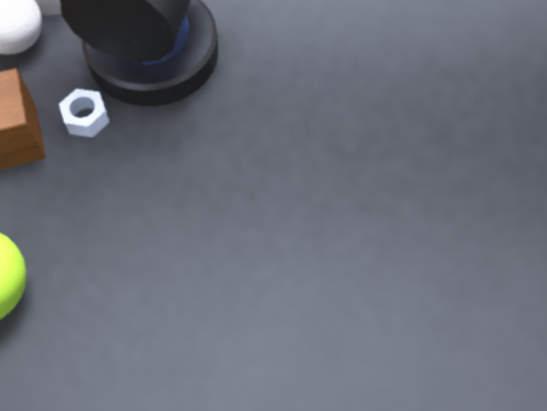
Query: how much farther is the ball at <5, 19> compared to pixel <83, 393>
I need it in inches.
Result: Close to 3.7 in.
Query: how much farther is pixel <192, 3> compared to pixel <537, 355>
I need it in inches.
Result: Close to 4.7 in.
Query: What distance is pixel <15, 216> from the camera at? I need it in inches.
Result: It's 25.7 in away.
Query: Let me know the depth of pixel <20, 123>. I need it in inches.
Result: 24.5 in or so.
